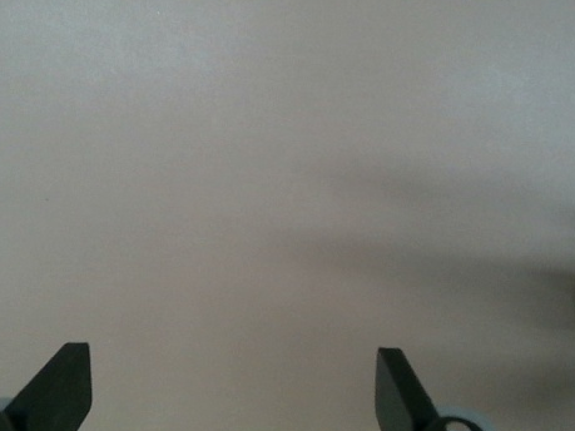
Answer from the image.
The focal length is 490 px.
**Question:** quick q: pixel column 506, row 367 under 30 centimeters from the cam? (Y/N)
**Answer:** N

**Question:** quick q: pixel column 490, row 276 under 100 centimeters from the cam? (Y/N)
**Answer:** Y

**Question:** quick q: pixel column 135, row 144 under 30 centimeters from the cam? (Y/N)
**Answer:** N

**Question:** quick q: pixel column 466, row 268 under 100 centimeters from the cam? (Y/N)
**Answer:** Y

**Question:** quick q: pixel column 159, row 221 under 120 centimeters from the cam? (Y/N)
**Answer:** Y

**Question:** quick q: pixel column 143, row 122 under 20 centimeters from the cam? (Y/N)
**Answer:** N

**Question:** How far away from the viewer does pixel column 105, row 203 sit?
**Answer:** 57.6 centimeters

